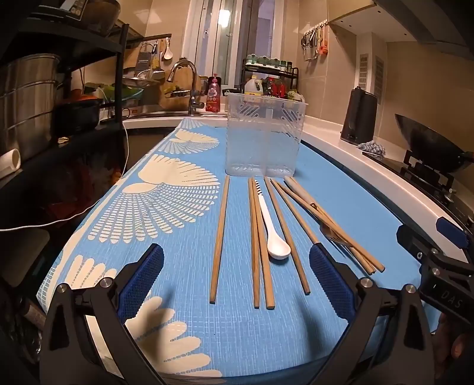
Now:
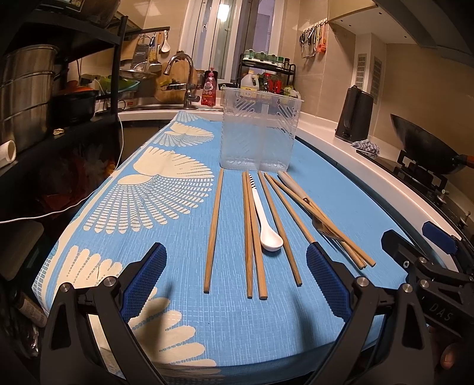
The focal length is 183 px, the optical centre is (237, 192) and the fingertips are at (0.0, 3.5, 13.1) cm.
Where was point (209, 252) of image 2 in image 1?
[215, 261]
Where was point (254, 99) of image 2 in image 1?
[258, 103]
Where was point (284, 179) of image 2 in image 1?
[291, 184]
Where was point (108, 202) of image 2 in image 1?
[113, 211]
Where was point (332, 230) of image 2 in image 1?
[340, 235]
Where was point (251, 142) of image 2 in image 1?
[257, 148]
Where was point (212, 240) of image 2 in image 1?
[218, 249]
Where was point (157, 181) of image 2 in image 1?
[162, 189]
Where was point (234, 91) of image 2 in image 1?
[237, 97]
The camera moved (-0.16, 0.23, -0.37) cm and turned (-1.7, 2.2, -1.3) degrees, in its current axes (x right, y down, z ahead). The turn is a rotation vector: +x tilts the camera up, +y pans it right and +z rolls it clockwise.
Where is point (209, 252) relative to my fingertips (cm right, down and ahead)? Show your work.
Match in image 1: (215, 261)
Lens distortion: small
With the camera's turn undone = (215, 261) rotated by (1.7, -2.2, 1.3) degrees = (207, 255)
Parallax in y = 255 − 252 = 3 px, too small to triangulate
Estimated depth ≈ 16.6 cm
Right of the camera ≈ -2.6 cm
Down from the camera ≈ 5.6 cm
From the fingertips = (right, down, depth) − fingertips = (-2.6, 5.6, 16.6) − (0.0, 3.5, 13.1) = (-2.6, 2.1, 3.5) cm
Between the fingers? no
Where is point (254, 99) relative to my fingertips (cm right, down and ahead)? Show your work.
Match in image 1: (258, 103)
Lens distortion: small
With the camera's turn undone = (258, 103) rotated by (1.7, -2.2, 1.3) degrees = (253, 97)
Parallax in y = 97 − 99 = -2 px, too small to triangulate
Estimated depth ≈ 29.3 cm
Right of the camera ≈ 3.1 cm
Down from the camera ≈ -16.7 cm
From the fingertips = (right, down, depth) − fingertips = (3.1, -16.7, 29.3) − (0.0, 3.5, 13.1) = (3.1, -20.2, 16.2) cm
Between the fingers? no
